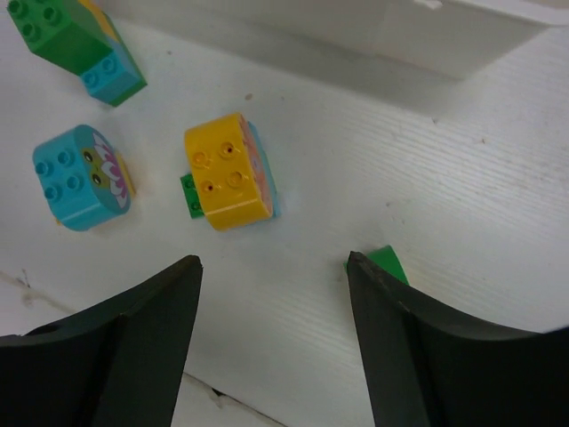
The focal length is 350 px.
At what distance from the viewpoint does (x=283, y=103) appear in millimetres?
249

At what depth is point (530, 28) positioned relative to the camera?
0.149 m

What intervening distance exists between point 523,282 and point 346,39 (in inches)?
7.78

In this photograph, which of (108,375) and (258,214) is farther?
(258,214)

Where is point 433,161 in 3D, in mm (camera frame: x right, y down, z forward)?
(100, -37, 237)

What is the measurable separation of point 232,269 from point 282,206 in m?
0.059

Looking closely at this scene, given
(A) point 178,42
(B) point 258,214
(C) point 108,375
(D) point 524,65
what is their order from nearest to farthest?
(C) point 108,375 → (B) point 258,214 → (D) point 524,65 → (A) point 178,42

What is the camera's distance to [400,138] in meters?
0.239

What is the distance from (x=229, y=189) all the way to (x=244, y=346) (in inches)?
5.15

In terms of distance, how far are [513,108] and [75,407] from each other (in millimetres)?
272

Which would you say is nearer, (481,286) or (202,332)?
(481,286)

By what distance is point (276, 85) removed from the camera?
250mm

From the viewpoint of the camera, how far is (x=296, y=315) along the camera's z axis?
25.2 centimetres

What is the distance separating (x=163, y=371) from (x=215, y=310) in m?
0.159

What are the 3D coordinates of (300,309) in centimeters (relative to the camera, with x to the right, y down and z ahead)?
(1.1, 6.6, 25.1)

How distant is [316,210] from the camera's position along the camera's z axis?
0.814 feet

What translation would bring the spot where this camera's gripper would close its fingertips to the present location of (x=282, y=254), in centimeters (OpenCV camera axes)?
(0.2, 0.8, 10.3)

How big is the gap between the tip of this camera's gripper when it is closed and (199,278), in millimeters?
33

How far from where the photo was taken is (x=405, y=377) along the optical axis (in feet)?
0.258

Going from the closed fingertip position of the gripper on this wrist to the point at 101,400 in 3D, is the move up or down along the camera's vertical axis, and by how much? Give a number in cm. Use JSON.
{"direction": "down", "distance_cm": 1.8}

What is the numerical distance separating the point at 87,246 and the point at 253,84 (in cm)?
17.9

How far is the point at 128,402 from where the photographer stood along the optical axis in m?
0.082

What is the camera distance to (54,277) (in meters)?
0.278

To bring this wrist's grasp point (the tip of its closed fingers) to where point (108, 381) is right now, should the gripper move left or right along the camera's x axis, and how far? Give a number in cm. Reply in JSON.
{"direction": "left", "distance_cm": 3.2}

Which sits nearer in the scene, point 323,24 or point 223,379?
point 323,24

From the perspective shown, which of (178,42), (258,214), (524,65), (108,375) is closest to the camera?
(108,375)

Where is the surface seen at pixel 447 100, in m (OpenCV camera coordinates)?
(0.108, -0.077, 0.234)
